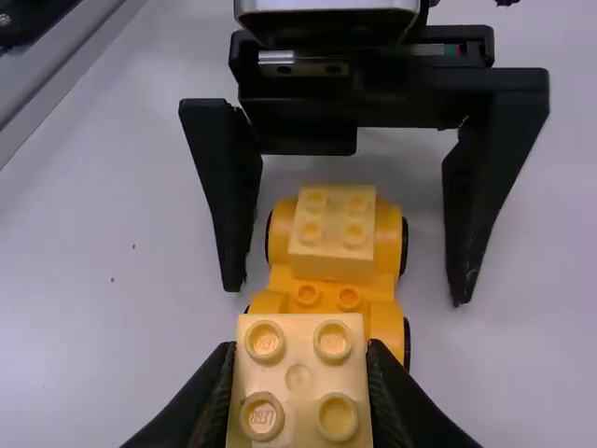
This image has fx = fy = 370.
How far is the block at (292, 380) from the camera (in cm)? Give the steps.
Physical size ≈ 3.2 cm
Endpoints: (233, 380), (367, 380)
Size in pixels = 367 - 233 = 134 px
Distance from the camera = focal length · physical size / size in pixels = 370 · 3.2 / 134 = 8.8 cm
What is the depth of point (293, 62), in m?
0.139
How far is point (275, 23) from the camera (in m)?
0.099
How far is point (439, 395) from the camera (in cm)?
13.9
